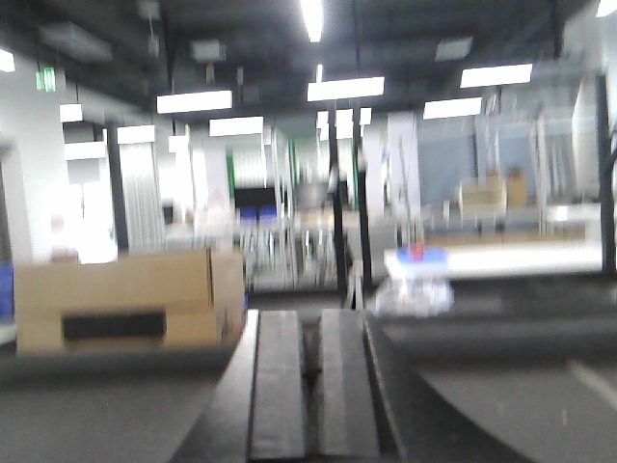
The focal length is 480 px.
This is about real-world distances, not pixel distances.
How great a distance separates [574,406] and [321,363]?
2.954ft

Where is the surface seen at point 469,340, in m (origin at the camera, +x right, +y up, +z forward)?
(0.327, -0.253, 0.981)

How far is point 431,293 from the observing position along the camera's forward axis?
163.9cm

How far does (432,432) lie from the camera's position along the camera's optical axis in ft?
0.225

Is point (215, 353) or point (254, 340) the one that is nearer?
point (254, 340)

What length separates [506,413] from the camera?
2.657 feet

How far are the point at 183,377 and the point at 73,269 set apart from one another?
1.137 ft

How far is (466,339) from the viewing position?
0.982 m

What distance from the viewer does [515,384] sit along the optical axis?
0.909 meters

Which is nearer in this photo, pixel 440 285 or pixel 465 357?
pixel 465 357

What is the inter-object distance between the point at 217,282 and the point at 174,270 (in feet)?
0.325

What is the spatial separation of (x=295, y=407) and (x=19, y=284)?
47.76 inches

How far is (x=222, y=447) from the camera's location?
6.9 centimetres

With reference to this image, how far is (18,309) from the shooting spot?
1.102m

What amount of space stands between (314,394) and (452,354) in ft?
3.228

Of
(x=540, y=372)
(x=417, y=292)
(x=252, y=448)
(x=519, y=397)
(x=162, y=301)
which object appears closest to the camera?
(x=252, y=448)

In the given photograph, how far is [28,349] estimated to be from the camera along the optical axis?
1103 mm

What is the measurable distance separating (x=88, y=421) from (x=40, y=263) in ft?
1.226

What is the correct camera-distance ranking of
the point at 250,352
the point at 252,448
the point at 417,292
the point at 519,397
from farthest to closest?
the point at 417,292, the point at 519,397, the point at 250,352, the point at 252,448

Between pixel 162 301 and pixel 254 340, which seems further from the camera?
pixel 162 301

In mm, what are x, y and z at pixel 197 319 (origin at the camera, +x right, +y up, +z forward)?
(-247, -231, 1065)

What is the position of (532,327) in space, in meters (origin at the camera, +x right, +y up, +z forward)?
(0.543, -0.272, 1.177)

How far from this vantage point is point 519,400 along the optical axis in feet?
2.777
